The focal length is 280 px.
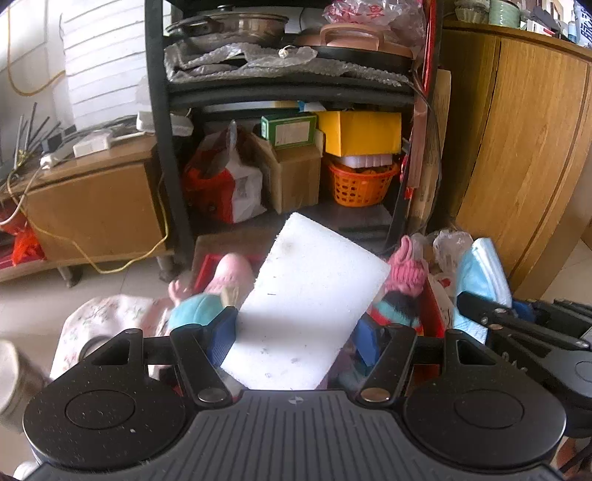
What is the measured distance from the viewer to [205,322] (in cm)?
20.6

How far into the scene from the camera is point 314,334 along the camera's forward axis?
5.01 inches

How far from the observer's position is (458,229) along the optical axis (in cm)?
76.0

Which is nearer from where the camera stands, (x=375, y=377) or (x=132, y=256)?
(x=375, y=377)

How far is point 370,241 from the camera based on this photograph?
76.6 cm

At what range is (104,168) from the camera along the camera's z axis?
476 mm

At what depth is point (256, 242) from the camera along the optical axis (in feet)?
1.60

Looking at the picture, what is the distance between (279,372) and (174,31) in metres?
0.53

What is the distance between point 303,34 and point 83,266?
935 millimetres

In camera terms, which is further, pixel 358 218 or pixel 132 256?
pixel 358 218

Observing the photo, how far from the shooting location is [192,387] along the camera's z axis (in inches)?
2.43

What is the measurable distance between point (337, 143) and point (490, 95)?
0.46m

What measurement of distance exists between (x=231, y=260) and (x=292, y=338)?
202mm

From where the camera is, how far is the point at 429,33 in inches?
15.07

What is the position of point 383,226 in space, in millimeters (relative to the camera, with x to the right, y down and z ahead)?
(245, -63, 738)

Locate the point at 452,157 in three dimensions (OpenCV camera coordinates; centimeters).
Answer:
(49.6, -29.1, 73.9)

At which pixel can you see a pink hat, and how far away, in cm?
(403, 273), 29.0 cm

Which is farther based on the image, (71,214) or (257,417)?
(71,214)

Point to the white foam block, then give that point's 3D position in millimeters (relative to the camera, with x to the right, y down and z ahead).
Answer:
[307, 307], at (6, 27, 128)
